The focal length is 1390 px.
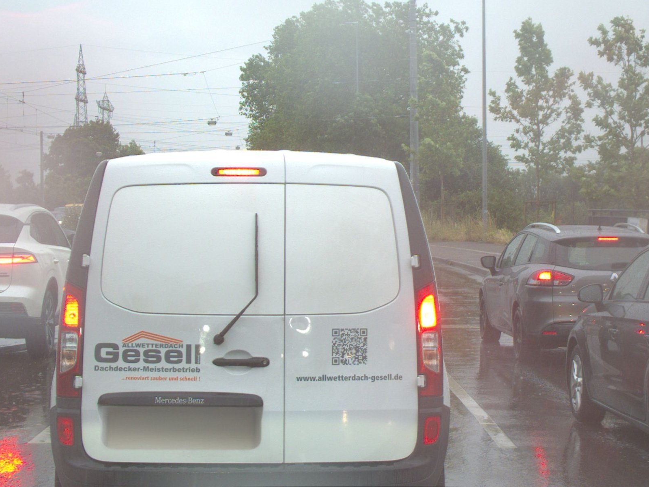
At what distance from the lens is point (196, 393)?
575 centimetres

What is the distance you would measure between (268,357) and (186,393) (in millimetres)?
371

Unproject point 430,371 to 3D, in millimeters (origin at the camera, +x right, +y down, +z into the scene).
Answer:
(442, 530, 5788)

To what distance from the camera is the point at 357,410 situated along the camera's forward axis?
18.9 ft

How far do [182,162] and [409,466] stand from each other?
158cm

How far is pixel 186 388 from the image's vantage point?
577 centimetres

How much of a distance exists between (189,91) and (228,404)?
1301 millimetres

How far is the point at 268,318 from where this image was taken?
18.9 ft

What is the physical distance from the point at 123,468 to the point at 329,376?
0.92 meters

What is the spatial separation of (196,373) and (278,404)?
0.36 meters

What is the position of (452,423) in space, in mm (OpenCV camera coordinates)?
(536, 747, 5813)

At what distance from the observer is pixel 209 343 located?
577cm

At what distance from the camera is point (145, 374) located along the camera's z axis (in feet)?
18.9

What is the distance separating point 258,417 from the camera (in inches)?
227

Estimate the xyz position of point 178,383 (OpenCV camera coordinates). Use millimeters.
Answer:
(-605, 574, 5759)

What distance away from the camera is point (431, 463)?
5.79m

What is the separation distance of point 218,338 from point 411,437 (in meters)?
0.91

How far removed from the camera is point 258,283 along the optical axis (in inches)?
227
